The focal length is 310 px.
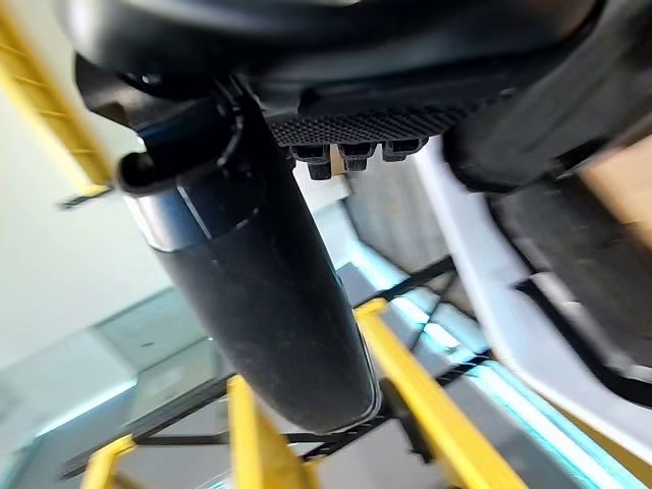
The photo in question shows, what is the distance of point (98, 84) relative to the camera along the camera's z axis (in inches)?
1.97

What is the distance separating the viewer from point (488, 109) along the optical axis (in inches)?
9.15

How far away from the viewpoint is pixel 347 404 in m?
0.085

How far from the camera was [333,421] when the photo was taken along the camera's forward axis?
0.086 meters

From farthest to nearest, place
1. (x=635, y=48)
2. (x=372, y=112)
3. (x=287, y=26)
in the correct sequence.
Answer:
(x=635, y=48)
(x=372, y=112)
(x=287, y=26)

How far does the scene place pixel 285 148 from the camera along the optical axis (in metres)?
0.102

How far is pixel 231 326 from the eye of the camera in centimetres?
6.2

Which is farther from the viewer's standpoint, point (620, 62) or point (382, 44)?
point (620, 62)

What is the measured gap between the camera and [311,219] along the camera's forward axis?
2.59 inches

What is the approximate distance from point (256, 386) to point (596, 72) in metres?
0.235

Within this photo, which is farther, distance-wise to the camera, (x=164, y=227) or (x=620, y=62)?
(x=620, y=62)

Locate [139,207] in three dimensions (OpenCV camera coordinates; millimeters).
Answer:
(-30, -7, 50)

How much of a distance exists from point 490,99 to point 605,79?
180mm

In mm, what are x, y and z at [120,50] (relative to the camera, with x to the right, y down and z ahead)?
(-31, -31, 48)

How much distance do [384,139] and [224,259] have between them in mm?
56

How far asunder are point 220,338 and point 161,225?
0.027m

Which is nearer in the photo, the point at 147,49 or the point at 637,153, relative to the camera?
the point at 147,49

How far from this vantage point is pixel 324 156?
4.63 inches

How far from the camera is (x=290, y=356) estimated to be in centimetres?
6.9

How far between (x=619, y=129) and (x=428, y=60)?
208 mm

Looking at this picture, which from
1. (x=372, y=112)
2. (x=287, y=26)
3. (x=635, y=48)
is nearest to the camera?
(x=287, y=26)

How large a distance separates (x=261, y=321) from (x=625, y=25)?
0.733 feet

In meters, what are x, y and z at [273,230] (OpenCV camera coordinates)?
(-0.009, -0.004, 0.056)
